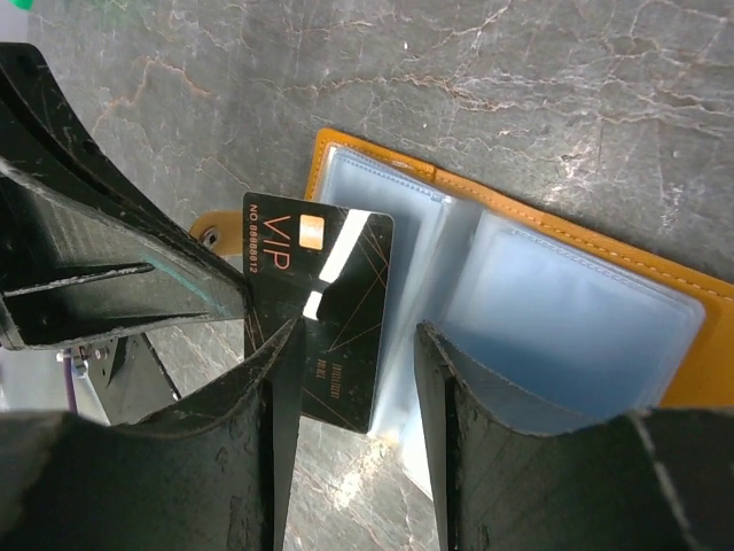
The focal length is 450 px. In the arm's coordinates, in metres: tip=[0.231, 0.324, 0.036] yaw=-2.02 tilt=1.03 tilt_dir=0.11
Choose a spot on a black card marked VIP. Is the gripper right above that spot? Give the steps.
Black card marked VIP: pixel (333, 310)
Going straight down, the gripper lands at: (370, 327)
Offset right in the picture ≈ -0.012 m
Offset up in the picture ≈ 0.006 m
Picture right, in the arm's axes = (cos(yaw), sin(yaw)) = (cos(-2.02), sin(-2.02)) = (-0.434, -0.901)
Picture up, in the arm's axes = (-sin(yaw), cos(yaw)) = (0.901, -0.434)
Move = offset right × picture right + offset up × picture up = -0.012 × (-0.434, -0.901) + 0.006 × (0.901, -0.434) = (0.011, 0.008) m
New position = tip + move = (0.231, 0.324) + (0.011, 0.008) = (0.242, 0.332) m
Distance to move = √(0.011² + 0.008²) = 0.014 m
Lined up (within 0.02 m)? 0.014 < 0.02, so yes
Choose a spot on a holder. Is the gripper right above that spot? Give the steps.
Holder: pixel (397, 396)
Going straight down, the gripper lands at: (370, 327)
Offset right in the picture ≈ 0.002 m
Offset up in the picture ≈ -0.027 m
Picture right, in the arm's axes = (cos(yaw), sin(yaw)) = (cos(-2.02), sin(-2.02)) = (-0.434, -0.901)
Picture up, in the arm's axes = (-sin(yaw), cos(yaw)) = (0.901, -0.434)
Move = offset right × picture right + offset up × picture up = 0.002 × (-0.434, -0.901) + (-0.027) × (0.901, -0.434) = (-0.025, 0.010) m
New position = tip + move = (0.231, 0.324) + (-0.025, 0.010) = (0.206, 0.334) m
Distance to move = √((-0.025)² + 0.010²) = 0.027 m
Lined up (within 0.02 m)? 0.027 ≥ 0.02, so no
